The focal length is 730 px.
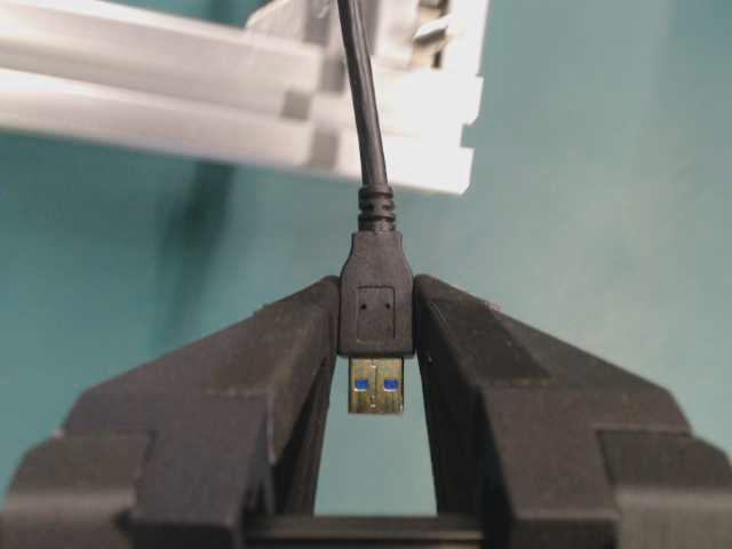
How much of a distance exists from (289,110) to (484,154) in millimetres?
70

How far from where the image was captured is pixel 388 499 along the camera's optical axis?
0.240 meters

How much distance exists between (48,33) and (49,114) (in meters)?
0.020

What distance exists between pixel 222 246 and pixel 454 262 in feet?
0.243

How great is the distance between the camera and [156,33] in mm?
185

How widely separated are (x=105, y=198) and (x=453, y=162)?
100 millimetres

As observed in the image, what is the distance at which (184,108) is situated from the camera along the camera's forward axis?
0.189 metres

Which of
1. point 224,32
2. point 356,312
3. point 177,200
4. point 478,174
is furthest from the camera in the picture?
point 478,174

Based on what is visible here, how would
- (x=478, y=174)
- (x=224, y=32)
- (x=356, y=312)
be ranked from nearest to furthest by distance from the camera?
(x=356, y=312) < (x=224, y=32) < (x=478, y=174)

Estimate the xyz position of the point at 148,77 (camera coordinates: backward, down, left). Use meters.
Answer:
(-0.186, -0.049, 0.053)

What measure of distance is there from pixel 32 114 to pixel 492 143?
136 mm

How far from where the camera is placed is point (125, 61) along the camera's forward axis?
18.4cm

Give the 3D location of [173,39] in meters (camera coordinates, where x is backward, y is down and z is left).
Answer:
(-0.186, -0.059, 0.046)

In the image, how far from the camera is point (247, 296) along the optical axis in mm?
222

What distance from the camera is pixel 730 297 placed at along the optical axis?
26.6 centimetres

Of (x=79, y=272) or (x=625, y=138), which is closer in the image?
(x=79, y=272)

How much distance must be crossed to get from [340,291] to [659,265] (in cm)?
16.5

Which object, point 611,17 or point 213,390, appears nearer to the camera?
point 213,390

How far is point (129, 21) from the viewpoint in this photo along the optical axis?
0.183 m

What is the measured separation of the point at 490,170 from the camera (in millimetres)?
235

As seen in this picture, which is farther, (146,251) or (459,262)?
(459,262)

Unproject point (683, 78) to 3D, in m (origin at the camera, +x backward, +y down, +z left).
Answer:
(-0.249, -0.066, -0.114)

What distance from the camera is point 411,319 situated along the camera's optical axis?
0.133 metres
